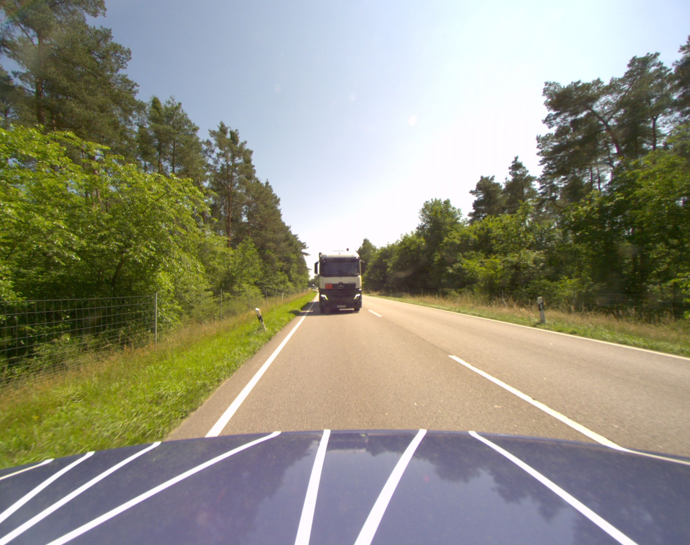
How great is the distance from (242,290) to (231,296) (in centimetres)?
505

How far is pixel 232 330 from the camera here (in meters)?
10.6

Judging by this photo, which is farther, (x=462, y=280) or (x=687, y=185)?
(x=462, y=280)

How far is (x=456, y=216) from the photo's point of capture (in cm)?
4067

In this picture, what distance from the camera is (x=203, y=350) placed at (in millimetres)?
7563

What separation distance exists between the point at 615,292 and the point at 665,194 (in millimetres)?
5791

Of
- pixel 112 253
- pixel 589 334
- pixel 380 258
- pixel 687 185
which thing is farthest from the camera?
pixel 380 258

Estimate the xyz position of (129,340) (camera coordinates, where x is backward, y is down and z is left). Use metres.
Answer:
(-8.70, 2.21, 7.06)

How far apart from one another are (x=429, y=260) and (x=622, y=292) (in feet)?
77.4

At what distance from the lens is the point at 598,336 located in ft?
27.6

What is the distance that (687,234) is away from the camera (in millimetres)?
19559

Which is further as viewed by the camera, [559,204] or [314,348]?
[559,204]

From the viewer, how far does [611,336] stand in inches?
314

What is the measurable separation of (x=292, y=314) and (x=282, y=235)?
41.4m

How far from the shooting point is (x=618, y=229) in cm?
2115

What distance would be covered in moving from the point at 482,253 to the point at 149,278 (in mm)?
29854

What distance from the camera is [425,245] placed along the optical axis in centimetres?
4231

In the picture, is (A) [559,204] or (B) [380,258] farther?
(B) [380,258]

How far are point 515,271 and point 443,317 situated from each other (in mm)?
19636

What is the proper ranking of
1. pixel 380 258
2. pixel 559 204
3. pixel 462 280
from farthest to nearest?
pixel 380 258
pixel 559 204
pixel 462 280

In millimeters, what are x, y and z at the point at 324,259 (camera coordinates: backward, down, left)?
(-16420, -711, 1229)

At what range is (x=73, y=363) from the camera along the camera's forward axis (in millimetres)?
6504

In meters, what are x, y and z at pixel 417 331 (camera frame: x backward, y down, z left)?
(-9.88, 2.06, -2.48)
